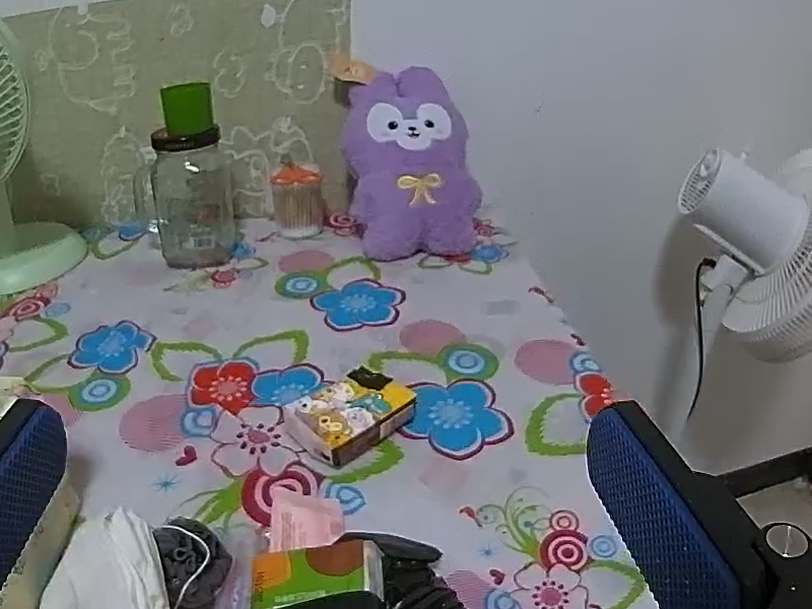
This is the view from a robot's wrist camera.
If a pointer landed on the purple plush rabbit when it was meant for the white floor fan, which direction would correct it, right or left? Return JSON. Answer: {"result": "right"}
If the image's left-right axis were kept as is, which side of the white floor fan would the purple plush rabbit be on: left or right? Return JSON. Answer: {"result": "left"}
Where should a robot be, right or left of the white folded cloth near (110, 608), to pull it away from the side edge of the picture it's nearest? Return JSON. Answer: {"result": "right"}
